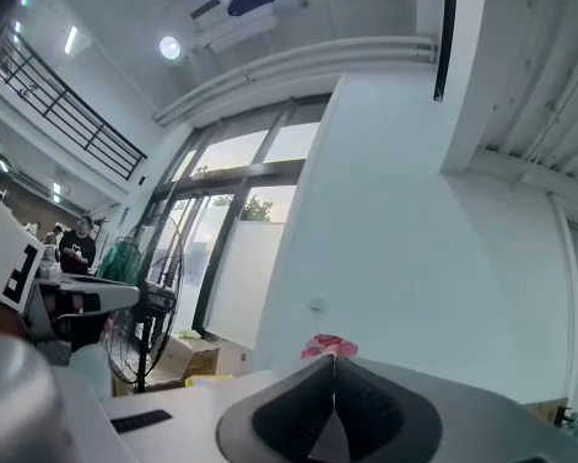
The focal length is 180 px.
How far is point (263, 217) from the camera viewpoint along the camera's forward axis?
86.63 inches

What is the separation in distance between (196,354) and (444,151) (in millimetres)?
2478

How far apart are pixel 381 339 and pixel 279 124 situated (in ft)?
10.82

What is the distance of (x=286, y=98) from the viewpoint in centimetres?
334.8

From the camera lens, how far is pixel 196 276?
222.2 cm

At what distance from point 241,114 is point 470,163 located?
4239 mm

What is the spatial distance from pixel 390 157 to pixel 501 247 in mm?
1152

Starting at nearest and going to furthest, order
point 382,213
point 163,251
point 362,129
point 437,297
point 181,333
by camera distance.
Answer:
point 437,297, point 382,213, point 181,333, point 362,129, point 163,251

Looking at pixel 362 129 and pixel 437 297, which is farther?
pixel 362 129

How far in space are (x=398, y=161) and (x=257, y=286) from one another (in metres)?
1.74

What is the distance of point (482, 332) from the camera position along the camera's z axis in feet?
2.03

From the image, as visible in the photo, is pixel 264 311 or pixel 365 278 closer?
pixel 365 278

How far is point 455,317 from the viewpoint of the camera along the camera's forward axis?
74.1 centimetres

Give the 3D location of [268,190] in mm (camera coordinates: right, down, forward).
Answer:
(-266, -507, 2390)

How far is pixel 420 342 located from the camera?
0.78 m

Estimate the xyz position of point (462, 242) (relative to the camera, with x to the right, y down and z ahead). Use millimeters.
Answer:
(1143, 30, 913)

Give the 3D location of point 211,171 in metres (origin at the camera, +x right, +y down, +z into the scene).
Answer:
(-1.242, -0.966, 2.988)

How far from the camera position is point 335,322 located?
41.21 inches

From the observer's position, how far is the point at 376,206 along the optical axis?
129.0 cm

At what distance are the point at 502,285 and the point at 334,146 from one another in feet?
6.03

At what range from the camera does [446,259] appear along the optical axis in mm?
916

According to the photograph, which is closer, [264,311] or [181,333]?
[264,311]

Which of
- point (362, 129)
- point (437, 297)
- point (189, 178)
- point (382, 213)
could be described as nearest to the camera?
point (437, 297)
